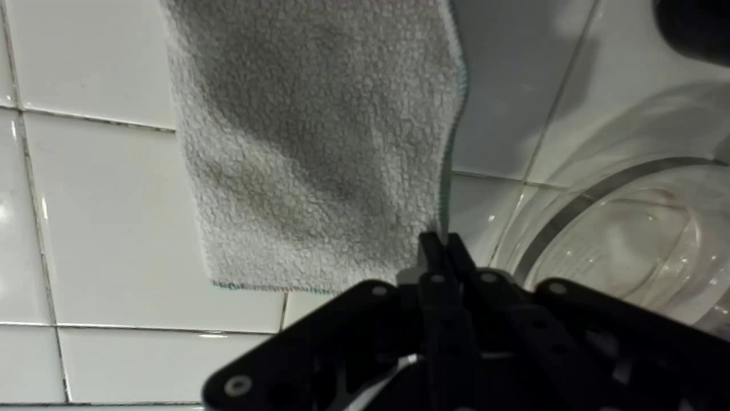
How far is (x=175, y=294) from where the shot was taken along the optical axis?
21.4 cm

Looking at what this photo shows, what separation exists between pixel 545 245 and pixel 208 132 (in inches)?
6.87

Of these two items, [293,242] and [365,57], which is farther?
[293,242]

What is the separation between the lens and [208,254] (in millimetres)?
198

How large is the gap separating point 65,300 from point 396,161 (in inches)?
6.91

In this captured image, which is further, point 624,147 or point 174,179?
point 624,147

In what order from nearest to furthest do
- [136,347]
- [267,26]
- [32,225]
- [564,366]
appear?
1. [564,366]
2. [267,26]
3. [32,225]
4. [136,347]

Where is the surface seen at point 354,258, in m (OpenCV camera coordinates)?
(-0.006, 0.023, 0.195)

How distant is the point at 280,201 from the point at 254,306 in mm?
76

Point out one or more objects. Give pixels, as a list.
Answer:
- clear glass carafe (627,246)

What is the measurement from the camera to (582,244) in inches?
9.11

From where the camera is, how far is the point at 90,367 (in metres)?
0.228

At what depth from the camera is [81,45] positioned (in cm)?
15.5

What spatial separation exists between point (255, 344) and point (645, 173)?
230 mm

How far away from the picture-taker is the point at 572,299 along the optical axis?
0.114 meters

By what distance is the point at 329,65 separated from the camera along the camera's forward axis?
0.161 meters

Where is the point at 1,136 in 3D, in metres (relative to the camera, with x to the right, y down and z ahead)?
(-0.144, -0.029, 0.165)

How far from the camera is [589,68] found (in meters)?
0.193
